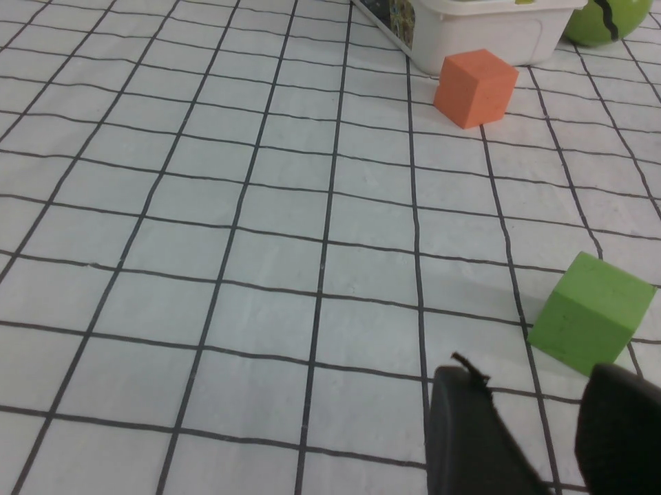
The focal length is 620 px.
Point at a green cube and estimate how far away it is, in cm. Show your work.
Pixel: (591, 312)
Edge pixels: (564, 363), (618, 268)
Span in pixels = √((618 − 564)² + (363 − 268)²) = 109 px
Actual span ≈ 4.7 cm
Distance from the camera = focal length × actual span ÷ span in pixels = 620 × 4.7 ÷ 109 = 26.7 cm
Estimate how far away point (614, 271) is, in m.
0.27
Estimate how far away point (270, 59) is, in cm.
45.7
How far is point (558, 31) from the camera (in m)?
0.47
